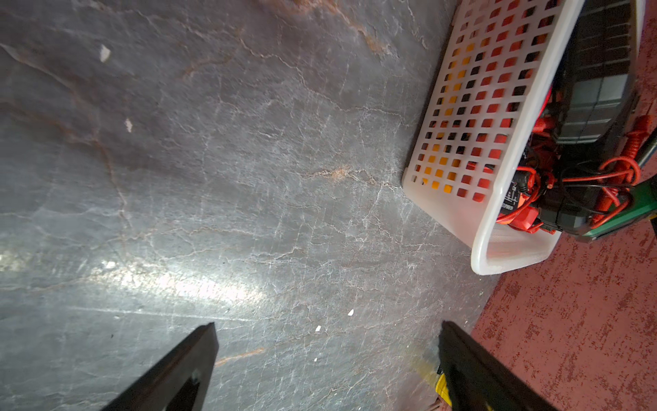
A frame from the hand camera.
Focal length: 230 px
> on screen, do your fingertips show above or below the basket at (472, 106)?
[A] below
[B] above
A
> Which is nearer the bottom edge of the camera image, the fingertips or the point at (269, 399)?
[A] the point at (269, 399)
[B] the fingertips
A
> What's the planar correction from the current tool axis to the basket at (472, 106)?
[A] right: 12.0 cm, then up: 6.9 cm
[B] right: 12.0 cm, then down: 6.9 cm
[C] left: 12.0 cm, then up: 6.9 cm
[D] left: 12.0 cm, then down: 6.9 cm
A
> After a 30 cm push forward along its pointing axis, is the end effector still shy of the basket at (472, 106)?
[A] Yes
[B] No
B
